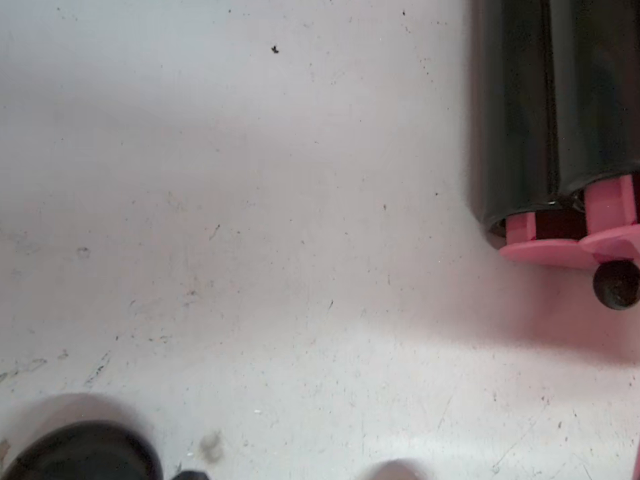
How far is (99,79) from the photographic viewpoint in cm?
21.8

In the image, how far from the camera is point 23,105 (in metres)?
0.208

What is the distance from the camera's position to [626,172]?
0.538ft

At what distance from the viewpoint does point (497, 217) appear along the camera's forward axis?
23.2 centimetres

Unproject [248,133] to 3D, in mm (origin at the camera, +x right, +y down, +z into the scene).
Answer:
(-32, -48, 232)

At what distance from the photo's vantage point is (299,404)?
214 millimetres

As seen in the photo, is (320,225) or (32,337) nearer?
(32,337)

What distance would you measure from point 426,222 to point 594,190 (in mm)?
94

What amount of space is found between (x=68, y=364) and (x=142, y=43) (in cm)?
13.1

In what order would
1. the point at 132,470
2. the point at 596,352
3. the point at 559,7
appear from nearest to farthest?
the point at 132,470 < the point at 559,7 < the point at 596,352

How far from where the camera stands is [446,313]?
246 mm

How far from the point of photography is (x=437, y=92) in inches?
10.74

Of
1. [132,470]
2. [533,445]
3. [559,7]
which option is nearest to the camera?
[132,470]

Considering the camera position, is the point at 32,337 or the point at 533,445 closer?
the point at 32,337

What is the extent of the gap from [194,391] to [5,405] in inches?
2.36

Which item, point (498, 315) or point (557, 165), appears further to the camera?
point (498, 315)

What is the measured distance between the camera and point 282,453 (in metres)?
0.208

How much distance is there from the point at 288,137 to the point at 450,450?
17.6 centimetres

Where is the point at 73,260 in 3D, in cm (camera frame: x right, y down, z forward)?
(-9.2, 0.8, 20.1)

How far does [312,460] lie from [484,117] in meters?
0.193

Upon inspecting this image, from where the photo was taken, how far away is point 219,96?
0.232 metres

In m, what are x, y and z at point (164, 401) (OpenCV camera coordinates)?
(-0.060, 0.061, 0.200)

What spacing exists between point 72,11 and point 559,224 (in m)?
0.238
